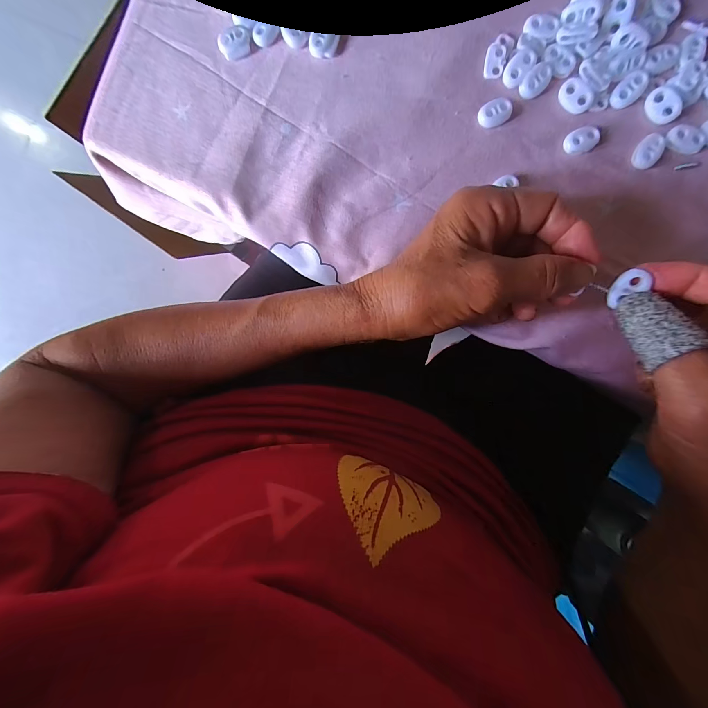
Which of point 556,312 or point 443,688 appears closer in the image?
point 443,688

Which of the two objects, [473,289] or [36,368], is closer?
[473,289]

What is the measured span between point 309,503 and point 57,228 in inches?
46.71

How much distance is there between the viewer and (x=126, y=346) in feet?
0.643

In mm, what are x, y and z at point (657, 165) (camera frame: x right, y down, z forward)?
(200, -124, 210)

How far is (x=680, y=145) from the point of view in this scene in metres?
0.207

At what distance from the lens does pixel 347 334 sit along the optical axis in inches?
7.23

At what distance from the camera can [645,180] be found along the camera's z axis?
21.2 centimetres

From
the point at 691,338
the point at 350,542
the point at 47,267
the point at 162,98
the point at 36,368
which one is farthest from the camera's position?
the point at 47,267

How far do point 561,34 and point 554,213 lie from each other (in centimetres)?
13.7

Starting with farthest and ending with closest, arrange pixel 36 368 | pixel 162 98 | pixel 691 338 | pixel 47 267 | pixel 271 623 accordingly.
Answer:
1. pixel 47 267
2. pixel 162 98
3. pixel 36 368
4. pixel 691 338
5. pixel 271 623

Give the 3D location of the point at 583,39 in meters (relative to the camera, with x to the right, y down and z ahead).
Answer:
(0.146, -0.201, 0.204)

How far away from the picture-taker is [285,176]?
0.227m

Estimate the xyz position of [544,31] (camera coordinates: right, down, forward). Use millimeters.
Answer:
(124, -210, 208)

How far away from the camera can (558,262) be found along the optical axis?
0.533 ft

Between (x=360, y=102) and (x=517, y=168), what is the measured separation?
11.7cm

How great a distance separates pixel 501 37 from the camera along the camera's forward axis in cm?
21.3

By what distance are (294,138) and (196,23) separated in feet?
0.354

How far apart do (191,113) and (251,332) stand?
0.173 meters

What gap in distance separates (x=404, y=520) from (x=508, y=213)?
15.7 cm

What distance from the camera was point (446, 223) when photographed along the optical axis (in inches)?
6.55

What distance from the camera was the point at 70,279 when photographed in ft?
2.976
